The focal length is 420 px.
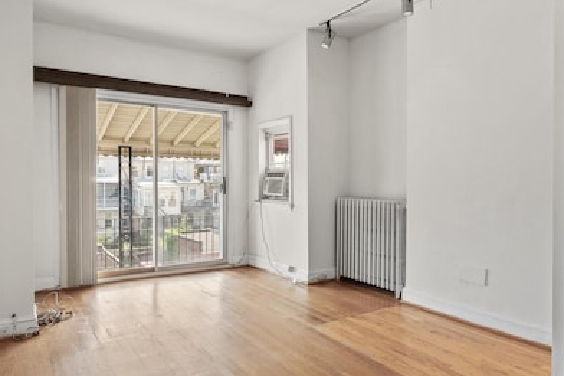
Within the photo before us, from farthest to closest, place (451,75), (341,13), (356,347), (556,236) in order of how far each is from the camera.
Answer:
(341,13) → (451,75) → (356,347) → (556,236)

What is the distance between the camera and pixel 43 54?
15.5 feet

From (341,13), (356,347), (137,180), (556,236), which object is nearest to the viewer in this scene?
(556,236)

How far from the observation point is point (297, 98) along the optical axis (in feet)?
16.3

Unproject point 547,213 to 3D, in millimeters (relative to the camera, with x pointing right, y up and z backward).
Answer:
(1901, -185, -2863)

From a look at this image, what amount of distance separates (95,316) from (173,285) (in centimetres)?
113

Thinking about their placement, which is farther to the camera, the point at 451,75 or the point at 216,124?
the point at 216,124

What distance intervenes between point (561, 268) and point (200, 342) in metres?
2.41

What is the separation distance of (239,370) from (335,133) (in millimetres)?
3085

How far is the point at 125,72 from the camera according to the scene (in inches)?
204

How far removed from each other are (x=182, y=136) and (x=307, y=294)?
275 centimetres

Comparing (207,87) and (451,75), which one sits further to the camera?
(207,87)

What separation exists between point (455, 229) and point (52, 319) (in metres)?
3.50

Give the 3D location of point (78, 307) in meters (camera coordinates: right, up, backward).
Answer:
(-1.88, -1.11, -4.11)

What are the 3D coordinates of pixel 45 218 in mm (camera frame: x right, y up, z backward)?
(-2570, -326, -4840)

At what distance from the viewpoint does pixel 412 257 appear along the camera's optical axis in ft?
13.0

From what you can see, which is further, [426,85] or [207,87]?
[207,87]

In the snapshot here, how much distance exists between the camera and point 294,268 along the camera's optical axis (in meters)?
5.10

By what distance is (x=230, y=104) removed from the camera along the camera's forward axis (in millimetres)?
5735

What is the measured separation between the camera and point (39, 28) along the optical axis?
4695 millimetres

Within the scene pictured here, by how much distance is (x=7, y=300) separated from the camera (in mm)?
3322

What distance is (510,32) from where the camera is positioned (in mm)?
3069

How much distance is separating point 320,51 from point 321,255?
2398 millimetres
